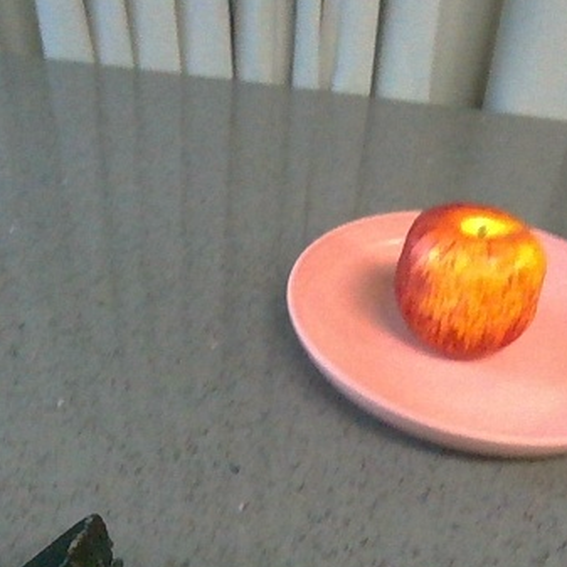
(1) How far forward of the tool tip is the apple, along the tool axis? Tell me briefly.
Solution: 0.205 metres or so.
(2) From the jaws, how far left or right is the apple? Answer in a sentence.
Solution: It's 0.059 metres right.
